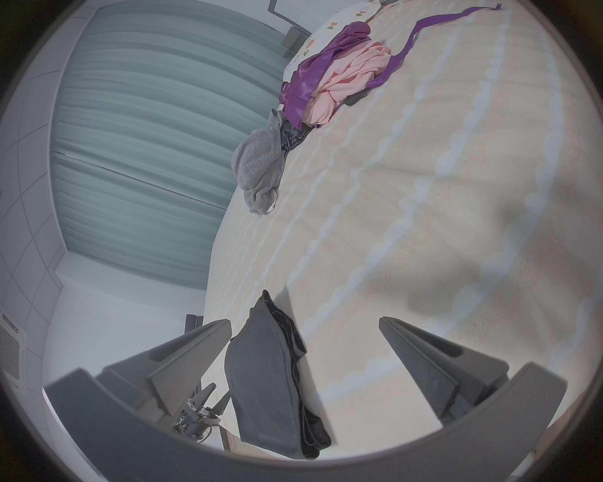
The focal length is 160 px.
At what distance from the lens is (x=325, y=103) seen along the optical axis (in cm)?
25.4

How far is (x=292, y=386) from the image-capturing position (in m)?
0.148

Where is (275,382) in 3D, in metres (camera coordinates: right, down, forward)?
(-0.033, 0.181, 0.167)

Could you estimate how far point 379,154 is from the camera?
15.8 centimetres

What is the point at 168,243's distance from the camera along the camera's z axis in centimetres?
168.4

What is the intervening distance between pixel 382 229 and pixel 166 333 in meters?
3.133

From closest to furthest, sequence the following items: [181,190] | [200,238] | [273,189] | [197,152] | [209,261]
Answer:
[273,189] < [197,152] < [181,190] < [200,238] < [209,261]

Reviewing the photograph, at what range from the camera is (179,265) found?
1946 mm

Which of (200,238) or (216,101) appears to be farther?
(200,238)

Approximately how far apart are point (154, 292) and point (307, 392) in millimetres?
2843

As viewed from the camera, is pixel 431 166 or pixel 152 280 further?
pixel 152 280

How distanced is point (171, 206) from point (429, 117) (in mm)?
2004

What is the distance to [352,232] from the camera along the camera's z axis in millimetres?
168

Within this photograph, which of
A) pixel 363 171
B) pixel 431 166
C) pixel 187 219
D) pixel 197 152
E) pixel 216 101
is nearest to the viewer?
pixel 431 166

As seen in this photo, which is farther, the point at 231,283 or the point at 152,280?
the point at 152,280

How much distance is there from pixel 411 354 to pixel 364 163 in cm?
18.6

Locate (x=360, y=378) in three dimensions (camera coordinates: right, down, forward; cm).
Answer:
(5.1, 11.9, 11.0)

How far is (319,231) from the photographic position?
0.701 feet

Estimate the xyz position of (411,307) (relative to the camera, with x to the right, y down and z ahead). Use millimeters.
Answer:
(81, 49, 100)

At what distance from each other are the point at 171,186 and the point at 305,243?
175.2 centimetres

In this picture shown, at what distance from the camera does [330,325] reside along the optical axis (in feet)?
0.518

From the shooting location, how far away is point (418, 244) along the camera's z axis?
0.354 feet

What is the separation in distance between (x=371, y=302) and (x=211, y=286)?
3.525ft
